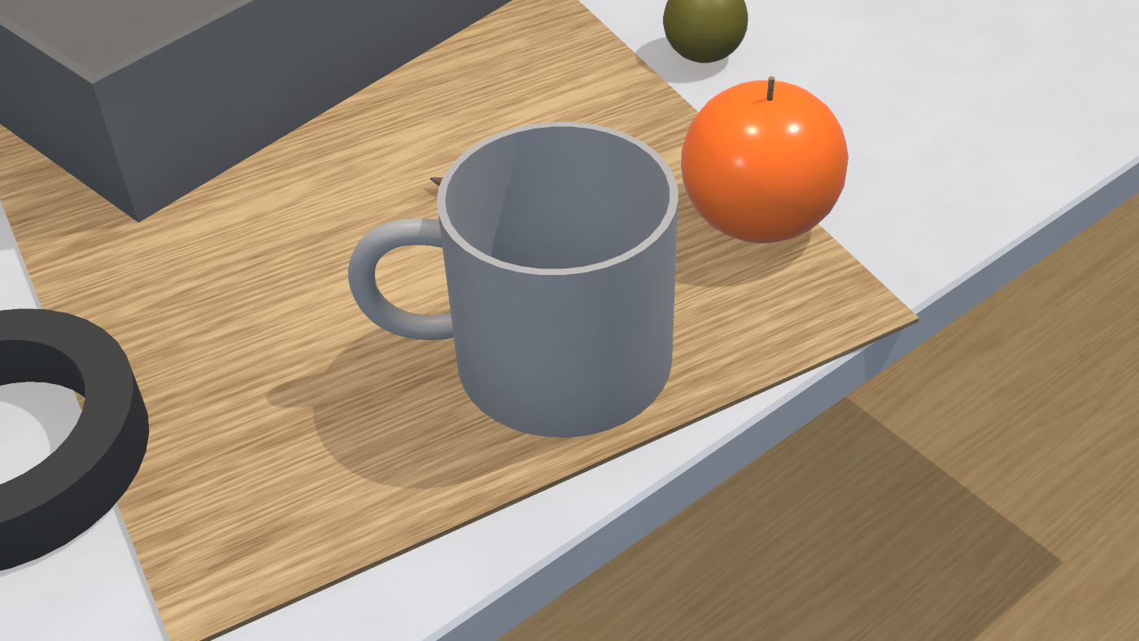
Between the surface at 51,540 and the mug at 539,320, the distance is 0.189 meters.
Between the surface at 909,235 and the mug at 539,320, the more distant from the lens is the surface at 909,235.
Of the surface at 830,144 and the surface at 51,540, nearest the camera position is the surface at 51,540.
